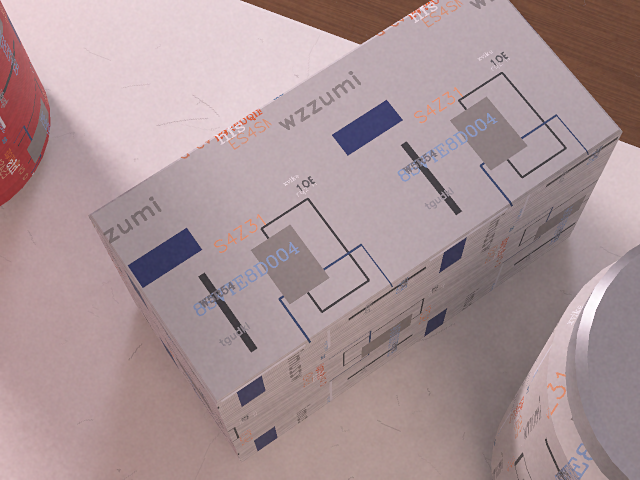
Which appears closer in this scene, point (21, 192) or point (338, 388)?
point (338, 388)

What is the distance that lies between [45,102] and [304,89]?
0.11 metres

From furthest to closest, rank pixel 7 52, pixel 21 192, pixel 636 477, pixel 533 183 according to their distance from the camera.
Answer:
1. pixel 21 192
2. pixel 7 52
3. pixel 533 183
4. pixel 636 477

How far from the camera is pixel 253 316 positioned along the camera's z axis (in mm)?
290

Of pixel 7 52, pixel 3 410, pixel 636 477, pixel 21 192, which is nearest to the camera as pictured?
pixel 636 477

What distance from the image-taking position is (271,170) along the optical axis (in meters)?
0.30

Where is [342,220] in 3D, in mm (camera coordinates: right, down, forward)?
(6, -5, 298)

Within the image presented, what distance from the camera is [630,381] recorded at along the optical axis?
0.765 feet

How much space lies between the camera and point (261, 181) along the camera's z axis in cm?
30.2

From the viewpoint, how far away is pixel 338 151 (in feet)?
1.00

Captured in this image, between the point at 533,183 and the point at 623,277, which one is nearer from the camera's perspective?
the point at 623,277

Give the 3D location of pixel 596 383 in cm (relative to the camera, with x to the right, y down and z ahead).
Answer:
(5.3, 2.7, 23.3)

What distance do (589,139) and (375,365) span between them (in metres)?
0.10

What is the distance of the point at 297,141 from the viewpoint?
1.004ft

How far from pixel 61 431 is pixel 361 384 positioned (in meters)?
0.09

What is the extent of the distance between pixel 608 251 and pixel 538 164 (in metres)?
0.09

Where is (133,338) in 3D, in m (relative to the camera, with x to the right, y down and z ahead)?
(-0.057, 0.030, 0.370)

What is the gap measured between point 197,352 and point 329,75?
0.261 ft

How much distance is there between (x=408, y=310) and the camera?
32.5cm

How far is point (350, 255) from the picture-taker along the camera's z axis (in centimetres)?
29.5

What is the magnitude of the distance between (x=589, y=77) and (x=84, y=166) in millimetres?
911

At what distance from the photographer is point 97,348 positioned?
36.9cm
